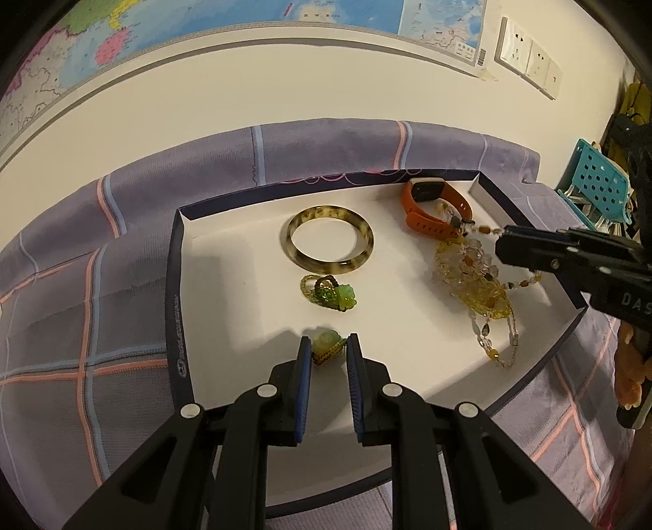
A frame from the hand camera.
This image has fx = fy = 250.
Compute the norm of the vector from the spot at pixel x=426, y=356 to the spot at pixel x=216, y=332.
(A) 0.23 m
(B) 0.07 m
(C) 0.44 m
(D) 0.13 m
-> D
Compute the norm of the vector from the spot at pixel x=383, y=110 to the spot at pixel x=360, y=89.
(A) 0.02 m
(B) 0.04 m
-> B
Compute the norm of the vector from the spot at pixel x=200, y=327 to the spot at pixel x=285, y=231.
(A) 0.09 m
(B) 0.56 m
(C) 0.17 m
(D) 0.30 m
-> A
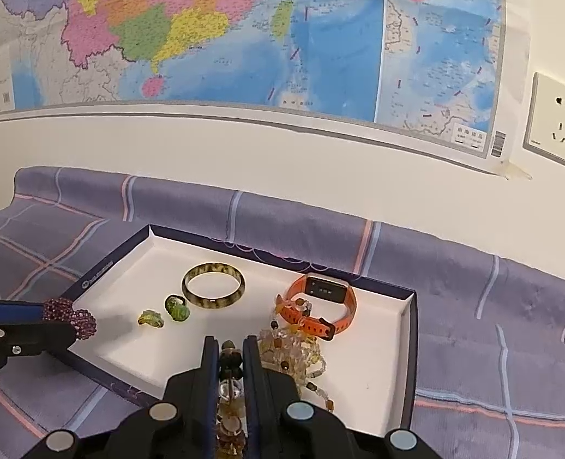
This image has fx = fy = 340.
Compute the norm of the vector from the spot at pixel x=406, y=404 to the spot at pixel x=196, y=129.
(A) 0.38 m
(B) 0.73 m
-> A
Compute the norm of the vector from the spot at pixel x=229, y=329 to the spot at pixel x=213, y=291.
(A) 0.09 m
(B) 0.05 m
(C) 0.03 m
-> B
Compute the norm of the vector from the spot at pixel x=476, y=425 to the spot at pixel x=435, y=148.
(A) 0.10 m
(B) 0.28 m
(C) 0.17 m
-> B
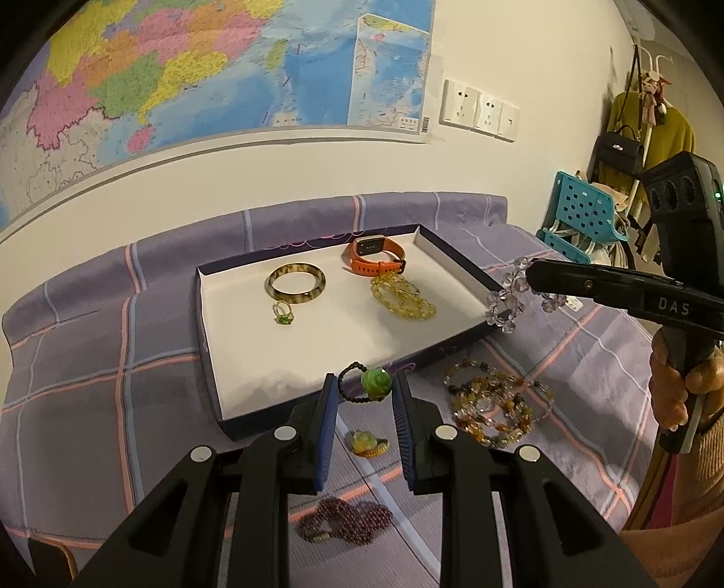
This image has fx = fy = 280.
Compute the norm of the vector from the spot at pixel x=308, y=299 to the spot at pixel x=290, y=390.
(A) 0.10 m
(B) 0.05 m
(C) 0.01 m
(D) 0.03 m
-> A
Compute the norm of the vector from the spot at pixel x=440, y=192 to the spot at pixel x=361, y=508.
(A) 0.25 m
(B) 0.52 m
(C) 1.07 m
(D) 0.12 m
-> B
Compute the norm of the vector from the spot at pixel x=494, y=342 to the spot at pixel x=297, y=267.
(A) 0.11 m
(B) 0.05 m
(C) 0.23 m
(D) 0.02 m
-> C
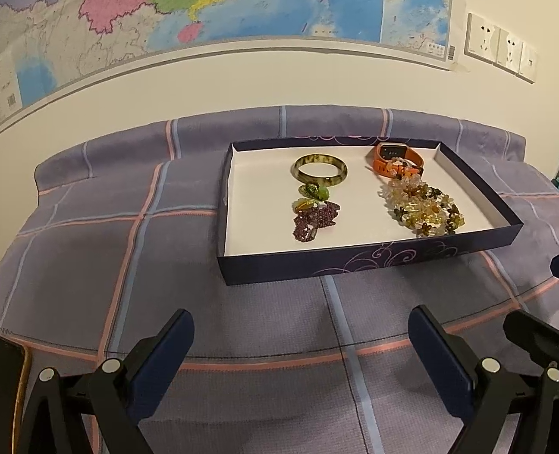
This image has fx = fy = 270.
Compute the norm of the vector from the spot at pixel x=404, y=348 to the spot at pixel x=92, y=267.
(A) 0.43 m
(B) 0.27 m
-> B
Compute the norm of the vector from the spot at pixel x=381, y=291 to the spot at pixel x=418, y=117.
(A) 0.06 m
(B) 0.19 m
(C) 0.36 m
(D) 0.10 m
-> C
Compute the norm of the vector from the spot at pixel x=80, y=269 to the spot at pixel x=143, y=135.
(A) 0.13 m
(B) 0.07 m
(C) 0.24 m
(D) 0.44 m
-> C
